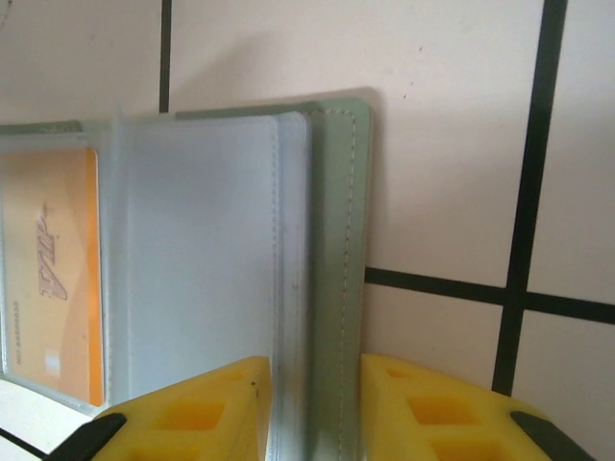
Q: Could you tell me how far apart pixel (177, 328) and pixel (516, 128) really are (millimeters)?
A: It's about 101 millimeters.
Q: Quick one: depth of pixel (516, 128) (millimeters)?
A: Pixel (516, 128) sits about 76 millimeters away.
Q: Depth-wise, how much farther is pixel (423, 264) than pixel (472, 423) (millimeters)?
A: 22 millimeters more distance.
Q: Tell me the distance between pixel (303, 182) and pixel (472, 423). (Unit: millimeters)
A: About 59 millimeters.
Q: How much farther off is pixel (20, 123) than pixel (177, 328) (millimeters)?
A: Depth difference is 34 millimeters.
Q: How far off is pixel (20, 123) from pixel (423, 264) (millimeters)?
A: 158 millimeters
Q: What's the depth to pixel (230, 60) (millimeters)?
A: It's about 103 millimeters away.
